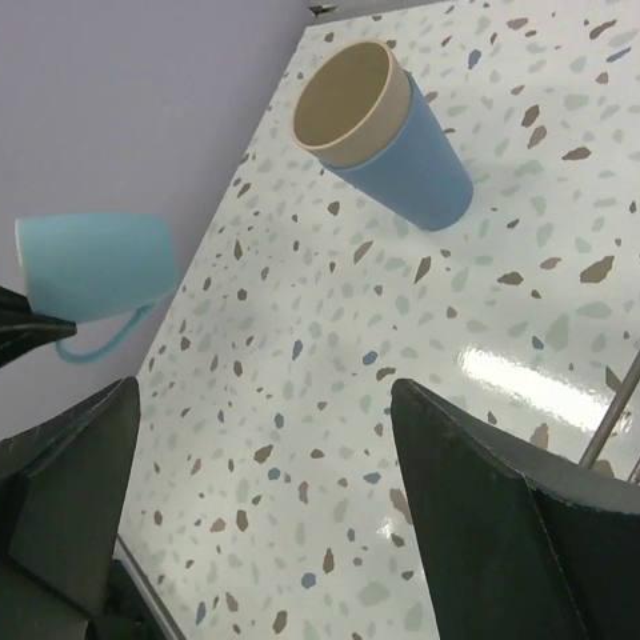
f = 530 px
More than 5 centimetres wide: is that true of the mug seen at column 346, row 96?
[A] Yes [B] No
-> A
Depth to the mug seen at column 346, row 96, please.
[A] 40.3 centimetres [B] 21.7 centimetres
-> A
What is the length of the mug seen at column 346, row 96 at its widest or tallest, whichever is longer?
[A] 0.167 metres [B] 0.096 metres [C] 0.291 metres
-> A
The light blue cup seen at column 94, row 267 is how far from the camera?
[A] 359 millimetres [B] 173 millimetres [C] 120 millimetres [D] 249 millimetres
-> A
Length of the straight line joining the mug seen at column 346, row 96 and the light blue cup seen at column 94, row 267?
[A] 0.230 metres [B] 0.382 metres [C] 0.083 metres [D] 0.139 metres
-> A
